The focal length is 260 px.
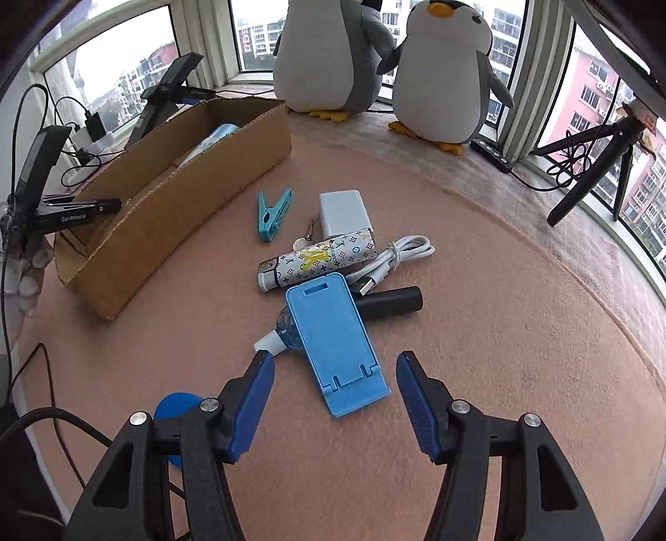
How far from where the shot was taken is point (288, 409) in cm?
13.8

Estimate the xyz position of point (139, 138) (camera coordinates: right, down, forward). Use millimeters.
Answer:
(-359, -278, 308)

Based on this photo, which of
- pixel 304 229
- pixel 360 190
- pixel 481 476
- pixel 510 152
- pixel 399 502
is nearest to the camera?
pixel 481 476

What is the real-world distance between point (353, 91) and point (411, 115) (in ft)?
0.293

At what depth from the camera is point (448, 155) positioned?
27.0cm

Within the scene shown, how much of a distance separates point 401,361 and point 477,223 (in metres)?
0.174

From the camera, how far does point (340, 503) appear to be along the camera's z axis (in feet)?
0.357

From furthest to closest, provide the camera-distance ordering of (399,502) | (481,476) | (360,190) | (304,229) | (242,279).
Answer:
1. (360,190)
2. (304,229)
3. (242,279)
4. (399,502)
5. (481,476)

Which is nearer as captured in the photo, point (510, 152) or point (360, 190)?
point (360, 190)

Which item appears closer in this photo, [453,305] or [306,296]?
[306,296]

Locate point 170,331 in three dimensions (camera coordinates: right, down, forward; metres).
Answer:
(-0.122, 0.031, 0.161)

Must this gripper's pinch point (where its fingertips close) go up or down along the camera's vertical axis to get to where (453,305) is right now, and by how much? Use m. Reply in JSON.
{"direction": "up", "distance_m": 0.025}

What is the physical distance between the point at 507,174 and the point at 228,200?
33.9 cm

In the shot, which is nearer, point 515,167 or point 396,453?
point 396,453

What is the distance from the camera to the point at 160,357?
0.151m

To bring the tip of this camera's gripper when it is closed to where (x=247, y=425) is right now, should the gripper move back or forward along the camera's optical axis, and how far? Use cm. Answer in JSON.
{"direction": "back", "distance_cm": 5.7}

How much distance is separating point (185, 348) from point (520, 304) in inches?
10.05

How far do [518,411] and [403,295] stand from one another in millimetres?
118

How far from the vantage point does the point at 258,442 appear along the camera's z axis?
127 mm

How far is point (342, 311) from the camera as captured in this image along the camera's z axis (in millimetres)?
145

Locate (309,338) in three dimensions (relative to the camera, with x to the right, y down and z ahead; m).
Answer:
(-0.014, 0.027, 0.140)

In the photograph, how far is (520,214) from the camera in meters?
0.221

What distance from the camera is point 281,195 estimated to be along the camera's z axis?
8.88 inches

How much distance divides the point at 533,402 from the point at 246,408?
0.602 ft

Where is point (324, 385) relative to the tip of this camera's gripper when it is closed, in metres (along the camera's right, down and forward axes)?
(-0.006, 0.017, 0.007)

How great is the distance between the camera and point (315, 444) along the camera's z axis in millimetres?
127

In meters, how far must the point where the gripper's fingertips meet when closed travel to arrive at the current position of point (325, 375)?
0.015
